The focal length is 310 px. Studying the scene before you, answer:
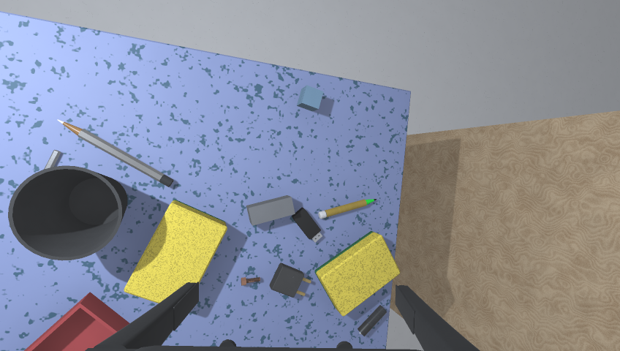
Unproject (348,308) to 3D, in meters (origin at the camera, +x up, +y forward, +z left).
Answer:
(-0.186, 0.436, -0.053)

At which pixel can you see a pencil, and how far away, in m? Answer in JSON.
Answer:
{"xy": [119, 154], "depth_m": 0.354}

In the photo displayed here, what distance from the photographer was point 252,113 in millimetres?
409

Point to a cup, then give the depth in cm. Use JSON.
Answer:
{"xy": [66, 212], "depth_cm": 34.0}

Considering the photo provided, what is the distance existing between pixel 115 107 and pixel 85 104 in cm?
2.9

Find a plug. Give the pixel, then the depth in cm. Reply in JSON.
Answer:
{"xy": [307, 224], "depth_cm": 43.1}

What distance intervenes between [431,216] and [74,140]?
0.873 meters

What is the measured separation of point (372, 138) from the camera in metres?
0.467

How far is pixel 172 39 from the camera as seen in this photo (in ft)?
3.639

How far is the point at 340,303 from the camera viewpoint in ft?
1.414

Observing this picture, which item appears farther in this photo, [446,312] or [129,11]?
[129,11]

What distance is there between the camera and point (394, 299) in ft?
3.533

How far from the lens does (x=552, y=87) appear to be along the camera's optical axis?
1.721m

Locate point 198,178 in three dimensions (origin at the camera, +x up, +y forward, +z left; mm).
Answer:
(-4, 392, 140)

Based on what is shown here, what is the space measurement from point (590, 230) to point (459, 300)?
1.188 feet

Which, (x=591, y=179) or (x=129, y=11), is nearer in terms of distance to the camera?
(x=591, y=179)

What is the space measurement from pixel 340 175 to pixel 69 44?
1.172 feet

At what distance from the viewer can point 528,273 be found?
0.651 metres

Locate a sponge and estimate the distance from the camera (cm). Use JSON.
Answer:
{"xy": [176, 252], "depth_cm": 35.4}

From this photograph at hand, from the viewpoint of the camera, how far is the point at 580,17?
1764 millimetres

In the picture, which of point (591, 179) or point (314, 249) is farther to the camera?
point (591, 179)

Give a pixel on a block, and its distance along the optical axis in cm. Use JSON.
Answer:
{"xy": [270, 210], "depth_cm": 40.1}

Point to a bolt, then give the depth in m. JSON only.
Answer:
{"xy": [248, 280], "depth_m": 0.412}
